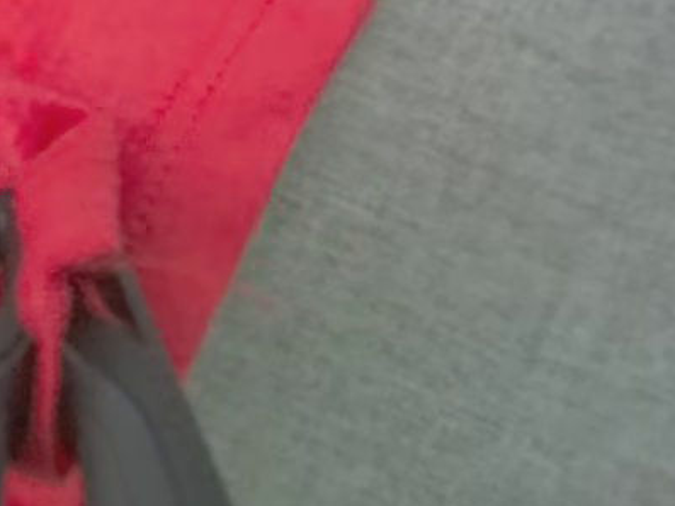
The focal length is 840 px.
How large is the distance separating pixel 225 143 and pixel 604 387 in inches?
2.85

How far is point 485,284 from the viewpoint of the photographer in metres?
0.15

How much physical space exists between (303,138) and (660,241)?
0.192ft

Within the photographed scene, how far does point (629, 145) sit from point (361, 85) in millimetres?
44

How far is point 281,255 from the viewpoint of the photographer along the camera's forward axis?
144mm

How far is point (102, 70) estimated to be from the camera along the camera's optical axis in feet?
0.43

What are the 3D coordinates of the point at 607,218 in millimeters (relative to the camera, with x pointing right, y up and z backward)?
(41, 6, -156)

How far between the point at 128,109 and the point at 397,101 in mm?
44

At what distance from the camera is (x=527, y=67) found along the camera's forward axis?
0.496 feet

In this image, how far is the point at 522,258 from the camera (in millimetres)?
153

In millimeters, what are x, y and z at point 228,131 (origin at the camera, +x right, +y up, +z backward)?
(-17, 20, -138)

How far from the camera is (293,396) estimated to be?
14.7cm

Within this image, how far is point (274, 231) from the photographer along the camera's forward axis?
0.471ft

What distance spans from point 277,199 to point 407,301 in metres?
0.03

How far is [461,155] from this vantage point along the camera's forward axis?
150mm

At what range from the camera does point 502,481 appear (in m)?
0.16

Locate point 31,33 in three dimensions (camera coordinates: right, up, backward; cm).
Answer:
(-4.9, 3.7, -13.0)

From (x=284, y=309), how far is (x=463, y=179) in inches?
1.41
